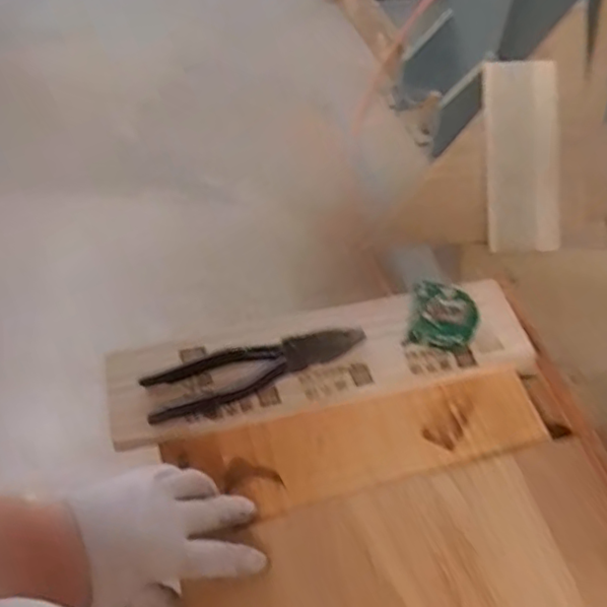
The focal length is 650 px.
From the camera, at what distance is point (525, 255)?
1223mm

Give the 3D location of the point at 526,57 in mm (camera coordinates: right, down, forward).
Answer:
(432, -477, 1259)

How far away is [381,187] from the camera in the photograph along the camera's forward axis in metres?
1.430

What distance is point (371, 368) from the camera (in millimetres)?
557

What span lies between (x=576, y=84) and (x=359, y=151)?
473mm

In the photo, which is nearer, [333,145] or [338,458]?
[338,458]

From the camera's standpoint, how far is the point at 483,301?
0.594m

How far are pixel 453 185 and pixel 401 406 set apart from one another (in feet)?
2.724

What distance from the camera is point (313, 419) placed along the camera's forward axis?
536 mm

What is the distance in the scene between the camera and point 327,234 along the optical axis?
1.429 meters

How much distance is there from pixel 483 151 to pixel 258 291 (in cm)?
53.2

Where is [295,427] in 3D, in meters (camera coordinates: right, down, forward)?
(-0.006, 0.102, 0.533)

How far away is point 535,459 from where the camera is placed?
50.9 cm

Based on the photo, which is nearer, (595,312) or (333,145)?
(595,312)

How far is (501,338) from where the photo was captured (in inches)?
22.82

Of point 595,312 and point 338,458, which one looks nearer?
point 338,458

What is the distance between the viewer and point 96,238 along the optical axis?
1.461m

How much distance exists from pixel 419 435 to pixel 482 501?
0.243 feet

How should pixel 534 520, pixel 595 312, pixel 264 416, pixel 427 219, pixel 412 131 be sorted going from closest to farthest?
pixel 534 520, pixel 264 416, pixel 595 312, pixel 427 219, pixel 412 131

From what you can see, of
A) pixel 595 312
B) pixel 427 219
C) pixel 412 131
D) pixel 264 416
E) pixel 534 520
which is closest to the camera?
pixel 534 520

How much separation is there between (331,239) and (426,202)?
231mm

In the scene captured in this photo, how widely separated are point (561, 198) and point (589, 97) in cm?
23.5

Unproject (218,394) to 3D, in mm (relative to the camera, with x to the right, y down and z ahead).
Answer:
(-71, 76, 540)
